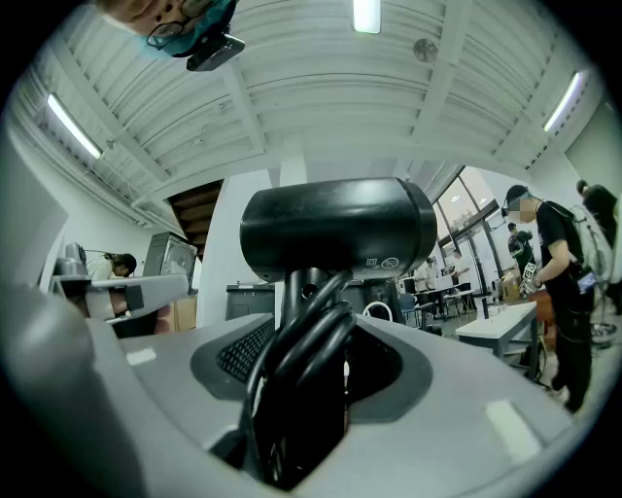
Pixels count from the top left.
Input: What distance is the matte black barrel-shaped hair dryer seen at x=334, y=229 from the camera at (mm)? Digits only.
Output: 100
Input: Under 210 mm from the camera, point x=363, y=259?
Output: Yep
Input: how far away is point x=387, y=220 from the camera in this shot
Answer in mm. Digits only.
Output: 97
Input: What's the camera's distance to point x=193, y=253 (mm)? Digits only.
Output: 1945
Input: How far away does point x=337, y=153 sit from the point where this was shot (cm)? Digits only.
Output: 153.0
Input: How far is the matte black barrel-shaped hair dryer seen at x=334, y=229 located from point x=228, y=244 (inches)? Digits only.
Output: 61.8
